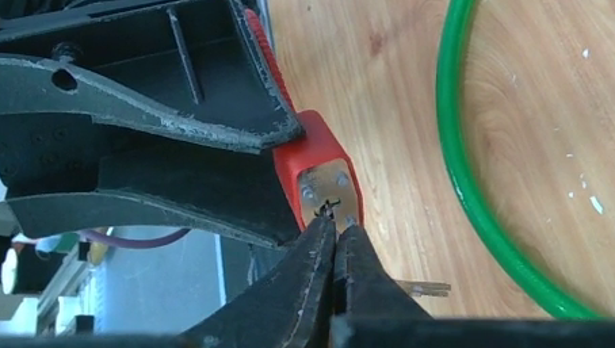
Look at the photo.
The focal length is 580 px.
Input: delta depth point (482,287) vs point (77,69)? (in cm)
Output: 9.4 cm.
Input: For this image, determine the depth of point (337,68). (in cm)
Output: 42.8 cm.
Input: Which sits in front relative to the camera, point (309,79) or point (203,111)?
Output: Point (203,111).
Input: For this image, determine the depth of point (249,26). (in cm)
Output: 20.1 cm.
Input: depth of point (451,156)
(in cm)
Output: 30.2 cm.
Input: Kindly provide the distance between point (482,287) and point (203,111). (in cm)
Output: 17.6 cm.
